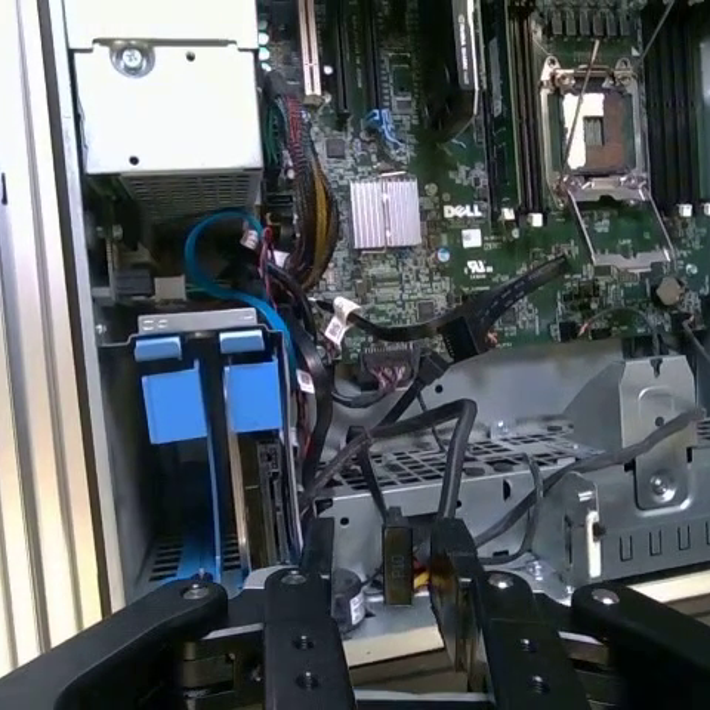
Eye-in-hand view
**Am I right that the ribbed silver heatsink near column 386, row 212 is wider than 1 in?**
Yep

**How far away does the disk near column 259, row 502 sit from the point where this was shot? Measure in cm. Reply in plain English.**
The distance from the camera to the disk near column 259, row 502 is 23.2 cm.

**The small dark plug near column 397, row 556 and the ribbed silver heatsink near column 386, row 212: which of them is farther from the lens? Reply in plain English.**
Of the small dark plug near column 397, row 556 and the ribbed silver heatsink near column 386, row 212, the more distant from the viewpoint is the ribbed silver heatsink.

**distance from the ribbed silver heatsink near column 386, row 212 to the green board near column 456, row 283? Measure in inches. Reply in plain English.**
The direct distance between the ribbed silver heatsink near column 386, row 212 and the green board near column 456, row 283 works out to 2.6 in.

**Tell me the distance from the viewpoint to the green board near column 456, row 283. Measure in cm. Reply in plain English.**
The green board near column 456, row 283 is at a depth of 38.2 cm.

